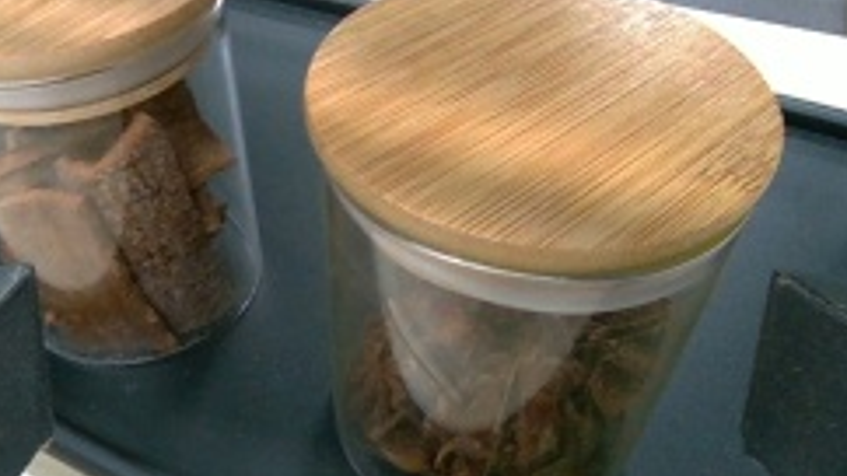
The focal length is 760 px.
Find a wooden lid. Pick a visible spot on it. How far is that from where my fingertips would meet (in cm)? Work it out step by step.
Where the fingertips would meet: pixel (380, 286), depth ≈ 11.2 cm
Wooden lid: pixel (547, 124), depth ≈ 10.6 cm
Forward = object depth − fingertip depth = 10.6 − 11.2 = -0.6 cm
Right of the fingertips ≈ 2.3 cm
Down from the fingertips ≈ -2.3 cm
Total distance = √(forward² + right² + down²) = √((-0.6)² + 2.3² + (-2.3)²) = 3.3 cm
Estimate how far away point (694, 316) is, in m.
0.115
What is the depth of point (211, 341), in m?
0.189
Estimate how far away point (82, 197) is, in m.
0.147
